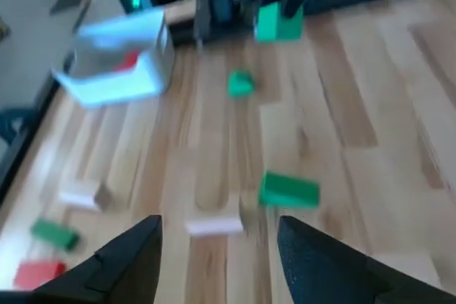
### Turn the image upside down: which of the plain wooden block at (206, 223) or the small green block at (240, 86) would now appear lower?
the small green block

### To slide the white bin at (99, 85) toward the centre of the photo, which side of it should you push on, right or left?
left

